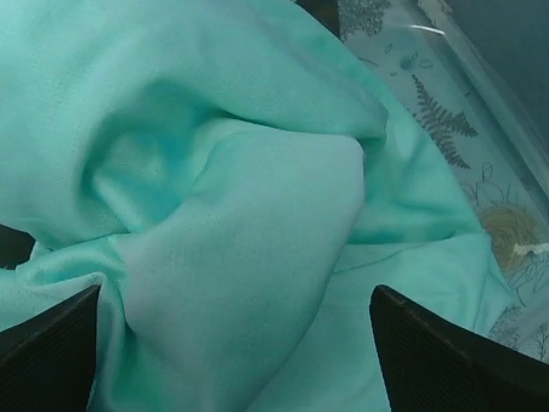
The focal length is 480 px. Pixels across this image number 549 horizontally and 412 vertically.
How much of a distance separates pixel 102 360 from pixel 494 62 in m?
0.256

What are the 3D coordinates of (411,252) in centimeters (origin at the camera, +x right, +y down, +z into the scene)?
(6.4, 2.2, 22.7)

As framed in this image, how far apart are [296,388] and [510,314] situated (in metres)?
0.147

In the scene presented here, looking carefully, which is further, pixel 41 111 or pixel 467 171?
pixel 467 171

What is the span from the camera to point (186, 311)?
12.6 cm

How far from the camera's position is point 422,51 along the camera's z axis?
27.9 centimetres

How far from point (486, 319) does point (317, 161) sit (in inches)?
5.26

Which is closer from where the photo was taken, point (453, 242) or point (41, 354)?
point (41, 354)

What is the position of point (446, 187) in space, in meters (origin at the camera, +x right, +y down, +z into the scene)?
(0.082, -0.008, 0.234)

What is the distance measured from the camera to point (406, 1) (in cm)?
28.1

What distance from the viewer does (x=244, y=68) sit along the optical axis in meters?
0.151

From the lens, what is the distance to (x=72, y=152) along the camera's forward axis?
136 mm

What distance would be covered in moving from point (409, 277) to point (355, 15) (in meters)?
0.151

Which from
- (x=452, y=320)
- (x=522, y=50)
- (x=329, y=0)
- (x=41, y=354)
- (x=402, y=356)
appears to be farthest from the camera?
(x=522, y=50)

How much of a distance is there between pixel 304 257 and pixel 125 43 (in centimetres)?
8.0

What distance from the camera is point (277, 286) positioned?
0.447 feet

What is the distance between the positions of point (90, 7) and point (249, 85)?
0.168ft

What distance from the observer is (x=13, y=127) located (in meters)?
0.138

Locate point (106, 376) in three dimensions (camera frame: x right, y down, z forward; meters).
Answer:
(-0.047, 0.047, 0.127)

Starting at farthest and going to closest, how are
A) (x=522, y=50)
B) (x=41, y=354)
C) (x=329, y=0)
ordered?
(x=522, y=50)
(x=329, y=0)
(x=41, y=354)

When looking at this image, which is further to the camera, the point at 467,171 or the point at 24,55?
the point at 467,171

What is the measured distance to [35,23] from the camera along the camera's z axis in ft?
0.439

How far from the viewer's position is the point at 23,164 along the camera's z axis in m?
0.141
